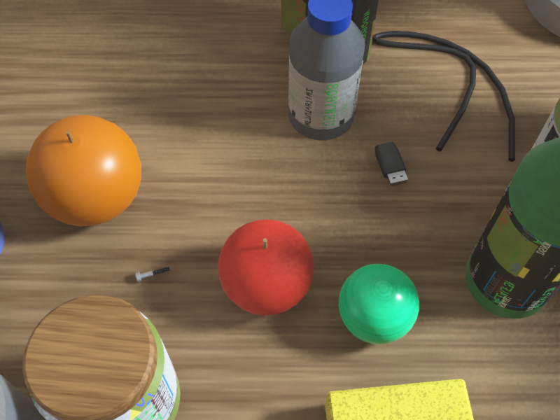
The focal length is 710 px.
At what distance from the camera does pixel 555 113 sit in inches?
18.12

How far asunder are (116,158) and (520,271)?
27.3 cm

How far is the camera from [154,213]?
534mm

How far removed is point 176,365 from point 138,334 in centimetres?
9.9

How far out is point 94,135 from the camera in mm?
481

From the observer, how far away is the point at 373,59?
0.61 m

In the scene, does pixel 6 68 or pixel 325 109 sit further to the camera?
pixel 6 68

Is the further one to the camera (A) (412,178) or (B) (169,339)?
(A) (412,178)

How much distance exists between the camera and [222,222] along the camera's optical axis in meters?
0.53

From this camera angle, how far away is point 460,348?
1.581 feet

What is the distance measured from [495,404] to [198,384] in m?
0.20

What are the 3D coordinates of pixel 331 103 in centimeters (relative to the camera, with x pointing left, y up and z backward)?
(-3.8, 7.9, -52.5)

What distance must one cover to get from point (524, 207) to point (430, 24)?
11.26 inches

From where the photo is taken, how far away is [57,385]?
0.37 m

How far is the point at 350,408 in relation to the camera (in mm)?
428

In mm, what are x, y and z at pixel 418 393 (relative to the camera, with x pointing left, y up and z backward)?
(-85, -112, -433)

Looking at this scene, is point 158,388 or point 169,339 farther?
point 169,339

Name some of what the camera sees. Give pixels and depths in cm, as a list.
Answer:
- bottle [325,70]: 49.4 cm
- ball [379,304]: 44.4 cm
- jar [99,364]: 37.7 cm
